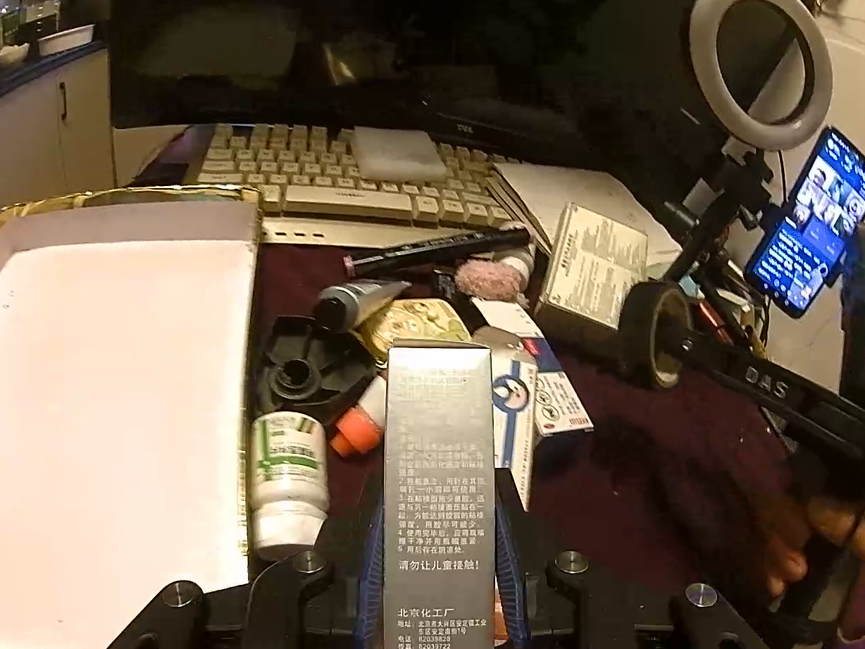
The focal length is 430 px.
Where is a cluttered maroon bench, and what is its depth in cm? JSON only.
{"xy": [654, 468], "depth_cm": 25.8}
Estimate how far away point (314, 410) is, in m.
0.192
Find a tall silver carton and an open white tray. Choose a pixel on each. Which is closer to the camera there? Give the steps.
Tall silver carton: at (439, 518), depth ≈ 9.8 cm
Open white tray: at (69, 411), depth ≈ 16.2 cm
Comparison: 9.8 < 16.2
Answer: tall silver carton
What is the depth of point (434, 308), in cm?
27.2
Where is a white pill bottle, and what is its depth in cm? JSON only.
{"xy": [289, 476], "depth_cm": 15.7}
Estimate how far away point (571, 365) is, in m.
0.301
